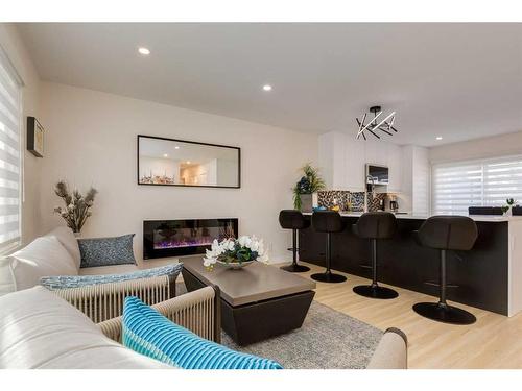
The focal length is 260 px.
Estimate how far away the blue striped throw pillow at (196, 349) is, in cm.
57.2
